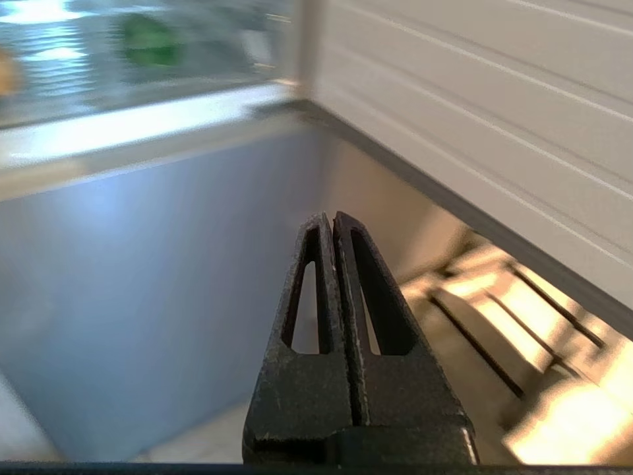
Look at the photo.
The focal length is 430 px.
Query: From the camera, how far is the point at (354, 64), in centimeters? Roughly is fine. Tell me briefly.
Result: Somewhere near 49 centimeters.
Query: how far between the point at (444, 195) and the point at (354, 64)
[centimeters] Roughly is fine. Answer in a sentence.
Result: They're about 18 centimeters apart.
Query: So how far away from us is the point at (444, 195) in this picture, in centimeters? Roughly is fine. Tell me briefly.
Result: 49 centimeters from the camera.
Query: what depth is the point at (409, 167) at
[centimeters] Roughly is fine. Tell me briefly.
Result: Roughly 51 centimeters.
